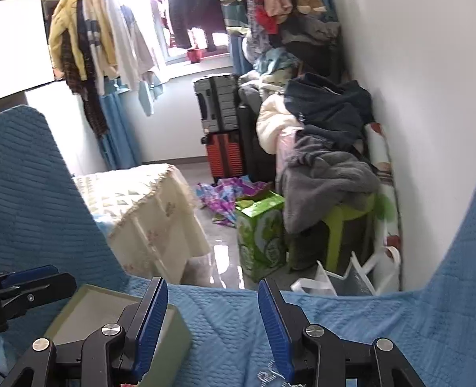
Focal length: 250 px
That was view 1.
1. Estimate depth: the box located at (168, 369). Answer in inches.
About 12.1 inches
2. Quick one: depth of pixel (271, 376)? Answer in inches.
About 12.5 inches
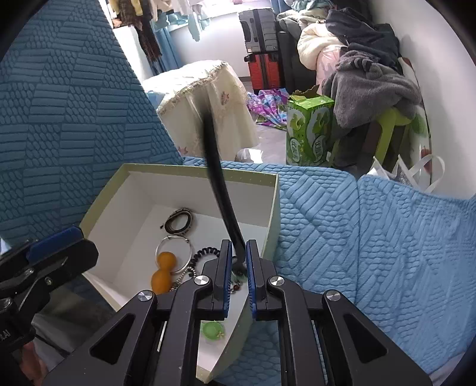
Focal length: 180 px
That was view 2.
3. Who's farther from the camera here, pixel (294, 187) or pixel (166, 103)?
Pixel (166, 103)
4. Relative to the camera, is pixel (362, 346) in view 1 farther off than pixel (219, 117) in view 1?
No
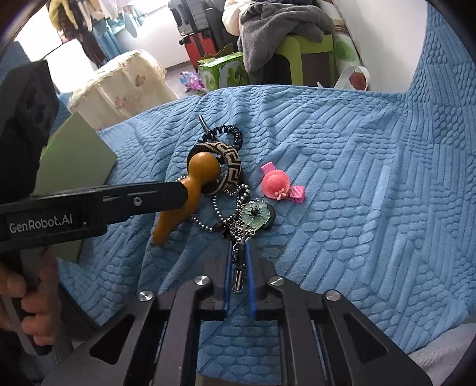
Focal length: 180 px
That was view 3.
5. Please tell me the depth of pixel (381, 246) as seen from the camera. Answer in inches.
About 4.3 inches
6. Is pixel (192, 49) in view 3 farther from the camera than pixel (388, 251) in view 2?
Yes
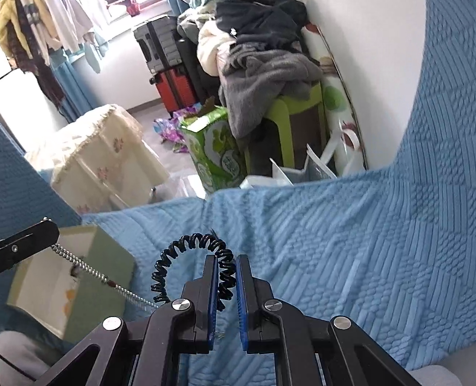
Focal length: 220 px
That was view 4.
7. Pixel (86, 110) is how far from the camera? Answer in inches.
About 76.0 inches
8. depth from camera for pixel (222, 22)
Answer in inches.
About 30.4 inches
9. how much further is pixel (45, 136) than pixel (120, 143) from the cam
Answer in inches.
About 34.9 inches
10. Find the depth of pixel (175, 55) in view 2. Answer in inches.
About 65.1 inches
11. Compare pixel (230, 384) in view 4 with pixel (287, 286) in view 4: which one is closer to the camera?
Pixel (230, 384) in view 4
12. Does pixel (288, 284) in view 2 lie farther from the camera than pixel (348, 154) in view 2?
No
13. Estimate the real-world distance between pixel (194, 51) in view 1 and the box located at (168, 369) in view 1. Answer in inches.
About 81.8 inches
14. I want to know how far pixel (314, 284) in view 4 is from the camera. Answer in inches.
About 10.7 inches
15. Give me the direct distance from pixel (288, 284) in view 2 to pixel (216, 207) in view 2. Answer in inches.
About 7.3 inches
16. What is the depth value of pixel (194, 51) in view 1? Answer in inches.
About 69.5 inches
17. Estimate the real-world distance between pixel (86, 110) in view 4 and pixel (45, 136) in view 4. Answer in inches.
About 21.8 inches
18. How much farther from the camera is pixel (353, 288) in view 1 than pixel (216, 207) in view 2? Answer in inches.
16.2 inches
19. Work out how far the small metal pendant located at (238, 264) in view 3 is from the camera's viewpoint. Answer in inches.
About 4.6 inches
